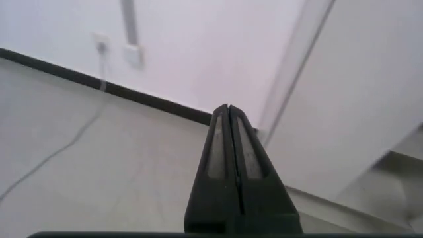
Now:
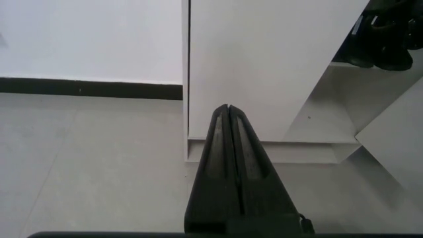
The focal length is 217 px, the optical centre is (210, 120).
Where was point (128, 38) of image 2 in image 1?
[209, 109]
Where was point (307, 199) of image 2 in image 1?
out of view
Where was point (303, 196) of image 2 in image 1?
out of view
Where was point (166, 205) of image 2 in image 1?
out of view
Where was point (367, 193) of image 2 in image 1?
out of view
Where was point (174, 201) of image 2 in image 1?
out of view
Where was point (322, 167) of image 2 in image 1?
out of view
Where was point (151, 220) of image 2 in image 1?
out of view
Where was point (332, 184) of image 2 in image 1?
out of view
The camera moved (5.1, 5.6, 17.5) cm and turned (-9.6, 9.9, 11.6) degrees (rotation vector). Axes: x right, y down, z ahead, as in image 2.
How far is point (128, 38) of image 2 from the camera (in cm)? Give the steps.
Same point in image 1: (209, 109)
Lens distortion: small
Without the rotation = (209, 109) rotated by (9.6, -9.9, -11.6) degrees = (165, 76)
Shift in y = 76 - 38 = 38 px
Pixels from centre = 76 - 120 = -44 px
Depth = (focal length * move down - pixels from centre * move ahead) / shift = (217 * 5.6 - (-44) * 17.5) / 38 = (1215.2 - (-770)) / 38 = 1985.2 / 38 = 52.2 cm
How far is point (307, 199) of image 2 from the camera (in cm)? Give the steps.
Same point in image 1: out of view, so can't triangulate
Depth ≈ 53.8 cm
